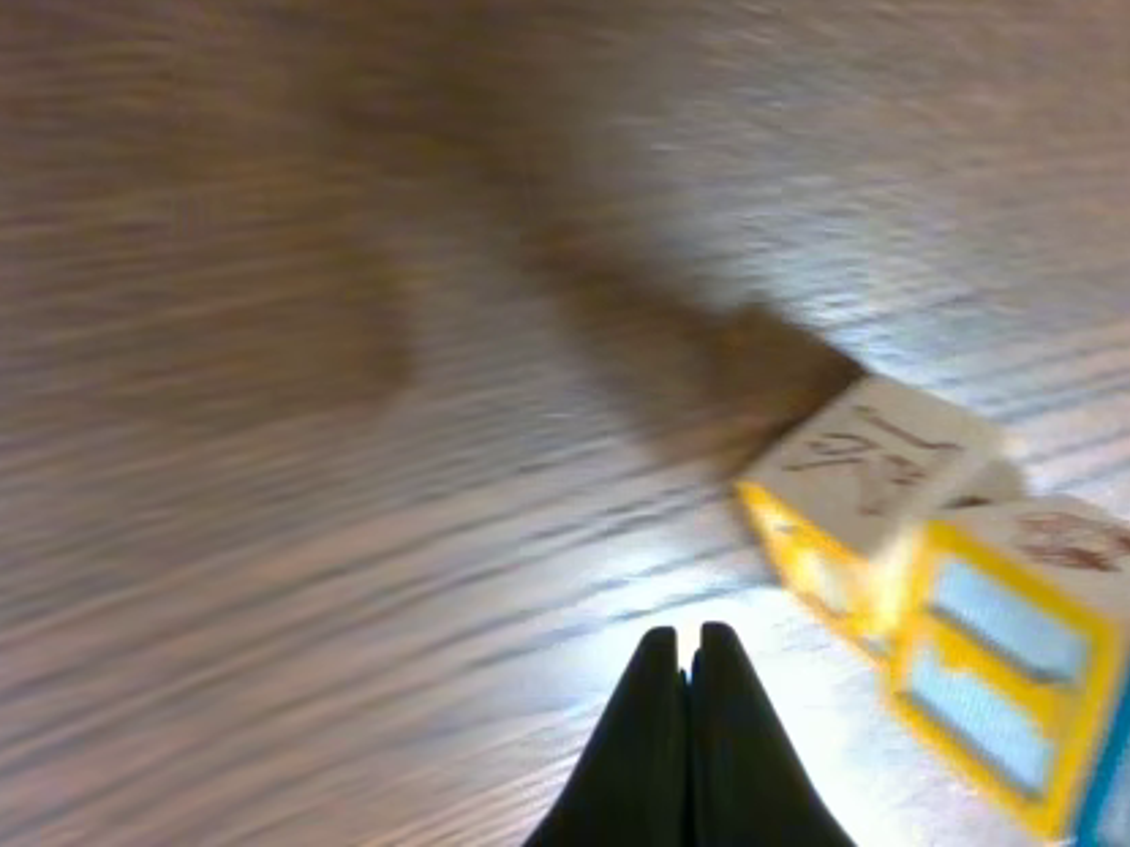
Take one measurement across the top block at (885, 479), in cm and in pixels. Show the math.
True span: about 3.9 cm
Endpoints: (792, 588), (951, 404)
Apparent span = sqrt((951 - 792)^2 + (588 - 404)^2) = 243 px
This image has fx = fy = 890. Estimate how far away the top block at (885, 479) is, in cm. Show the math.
Distance = focal length * true span / apparent span = 890 * 3.9 / 243 = 14.3 cm
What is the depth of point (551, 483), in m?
0.123
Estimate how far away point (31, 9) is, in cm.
7.9
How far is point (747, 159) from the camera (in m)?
0.124
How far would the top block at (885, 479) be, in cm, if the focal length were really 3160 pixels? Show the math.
Distance = focal length * true span / apparent span = 3160 * 3.9 / 243 = 50.7 cm
